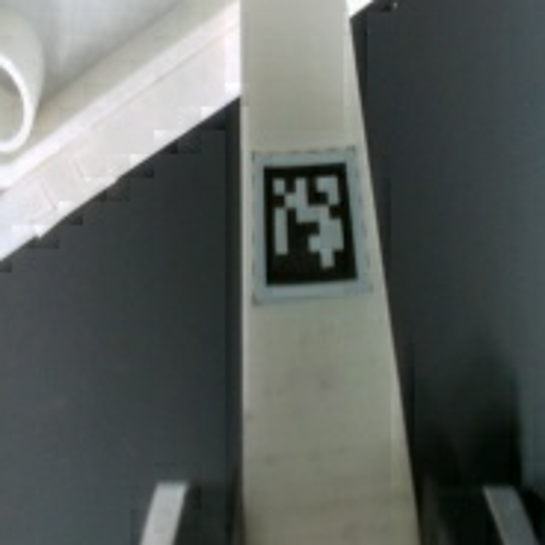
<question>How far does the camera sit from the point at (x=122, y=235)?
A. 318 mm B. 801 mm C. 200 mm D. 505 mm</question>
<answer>A</answer>
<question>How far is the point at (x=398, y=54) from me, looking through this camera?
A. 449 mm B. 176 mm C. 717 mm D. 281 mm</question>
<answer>D</answer>
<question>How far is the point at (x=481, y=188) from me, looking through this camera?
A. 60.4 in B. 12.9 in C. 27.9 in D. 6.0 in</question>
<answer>B</answer>
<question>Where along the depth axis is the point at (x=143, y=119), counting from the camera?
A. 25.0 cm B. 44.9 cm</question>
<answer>A</answer>
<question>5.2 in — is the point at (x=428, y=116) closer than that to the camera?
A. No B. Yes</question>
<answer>A</answer>
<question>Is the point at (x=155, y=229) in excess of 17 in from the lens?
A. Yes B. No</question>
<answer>B</answer>
